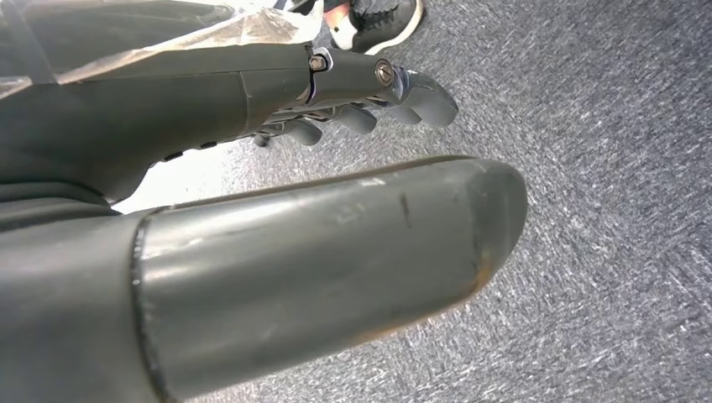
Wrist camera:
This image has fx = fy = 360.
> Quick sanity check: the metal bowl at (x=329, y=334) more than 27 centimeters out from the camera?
No metal bowl in view
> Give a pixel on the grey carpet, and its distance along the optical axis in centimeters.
(x=604, y=211), 55.9 centimeters
